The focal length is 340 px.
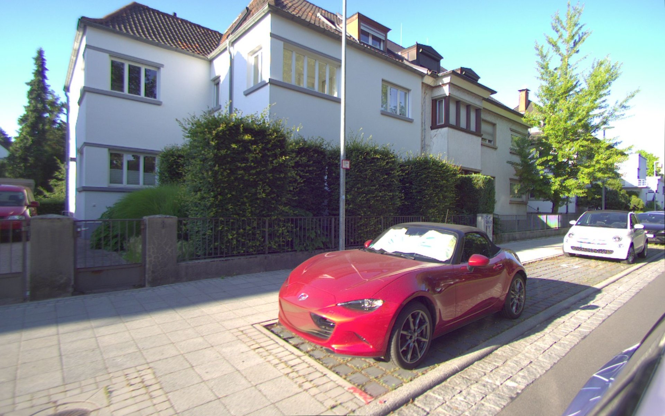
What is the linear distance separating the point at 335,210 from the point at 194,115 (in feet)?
14.2

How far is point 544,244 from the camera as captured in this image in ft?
42.4

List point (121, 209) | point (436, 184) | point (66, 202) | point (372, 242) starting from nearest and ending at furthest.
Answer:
1. point (372, 242)
2. point (121, 209)
3. point (436, 184)
4. point (66, 202)

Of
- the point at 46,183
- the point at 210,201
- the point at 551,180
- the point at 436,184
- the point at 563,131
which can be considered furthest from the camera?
the point at 46,183

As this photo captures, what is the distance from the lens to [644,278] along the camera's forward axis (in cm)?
750

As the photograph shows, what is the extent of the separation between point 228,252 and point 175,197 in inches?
89.2

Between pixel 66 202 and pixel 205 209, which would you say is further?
pixel 66 202

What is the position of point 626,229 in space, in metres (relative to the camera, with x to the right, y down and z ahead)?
(8.54, 0.70, 9.86)

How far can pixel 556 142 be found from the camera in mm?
19346

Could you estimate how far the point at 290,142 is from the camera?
28.9 ft

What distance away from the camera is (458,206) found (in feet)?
45.1

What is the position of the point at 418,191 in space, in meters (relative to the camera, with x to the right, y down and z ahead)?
(2.87, -0.37, 10.96)

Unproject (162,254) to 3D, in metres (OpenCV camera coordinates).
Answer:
(-2.76, 0.81, 5.75)

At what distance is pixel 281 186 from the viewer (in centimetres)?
731

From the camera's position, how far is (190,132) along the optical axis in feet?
23.2

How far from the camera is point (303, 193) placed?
886 cm

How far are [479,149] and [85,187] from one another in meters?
16.6

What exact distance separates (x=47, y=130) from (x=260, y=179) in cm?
3732

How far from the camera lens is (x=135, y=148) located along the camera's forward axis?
12186 mm

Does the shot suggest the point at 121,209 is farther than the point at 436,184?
No

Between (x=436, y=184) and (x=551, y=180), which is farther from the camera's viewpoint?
(x=551, y=180)

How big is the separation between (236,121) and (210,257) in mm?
2565

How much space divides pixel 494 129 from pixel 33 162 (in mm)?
38892
